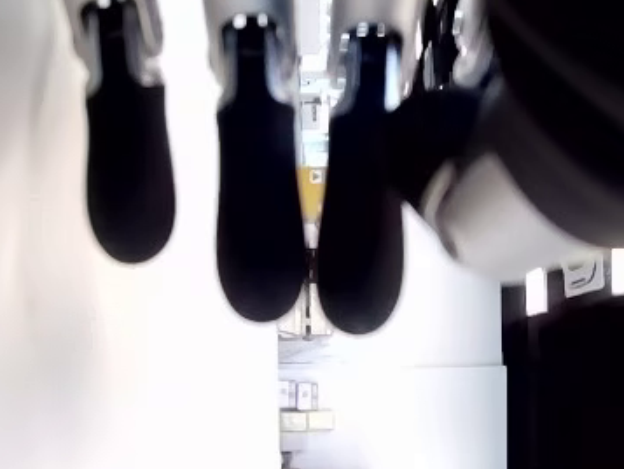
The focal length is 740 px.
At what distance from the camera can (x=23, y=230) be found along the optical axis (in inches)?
4.18

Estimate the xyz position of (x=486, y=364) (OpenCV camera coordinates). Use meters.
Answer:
(1.024, 0.762, 4.189)

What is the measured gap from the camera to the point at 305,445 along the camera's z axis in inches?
160.86

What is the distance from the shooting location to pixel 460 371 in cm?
417.7

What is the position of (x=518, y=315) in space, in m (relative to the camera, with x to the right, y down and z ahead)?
(1.225, 0.479, 4.241)

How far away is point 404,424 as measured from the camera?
162.18 inches

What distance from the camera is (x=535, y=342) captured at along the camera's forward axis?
4219mm

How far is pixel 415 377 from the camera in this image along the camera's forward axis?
4165 millimetres

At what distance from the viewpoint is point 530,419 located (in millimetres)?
4153

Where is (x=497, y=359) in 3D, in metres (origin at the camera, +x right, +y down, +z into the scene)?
(1.089, 0.734, 4.196)

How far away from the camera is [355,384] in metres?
4.148

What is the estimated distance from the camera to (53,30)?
113 mm

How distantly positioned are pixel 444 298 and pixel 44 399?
422.0 centimetres
